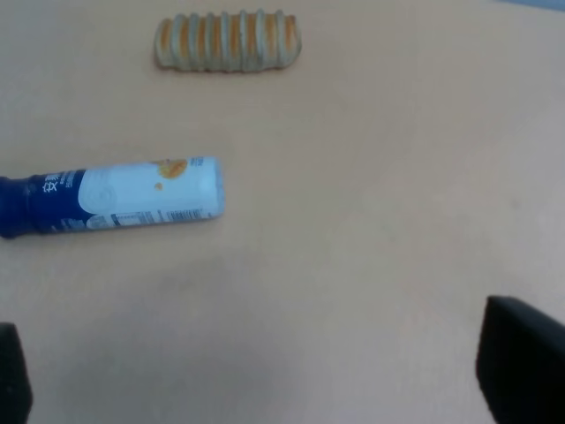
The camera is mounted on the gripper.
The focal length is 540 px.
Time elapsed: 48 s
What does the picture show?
A blue and white cylindrical container and a ribbed grey and orange object lie on a pale surface, with dark gripper tips at the lower edges.
Could you tell me how far apart the spot at (268, 303) and the spot at (263, 228) really are in cm? Roughly is fine.
Approximately 7 centimeters.
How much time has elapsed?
48 seconds
what's the real distance the spot at (305, 259) to the spot at (260, 276)
Report lengths in cm. Roughly is fine.
The distance is about 4 centimeters.
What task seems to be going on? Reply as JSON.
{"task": "possibly reaching to pick up an object from the surface"}
How far do you reckon the tube at (110, 195) is from the spot at (143, 19) in cm? Roughly is fine.
Best guess: 27 centimeters.
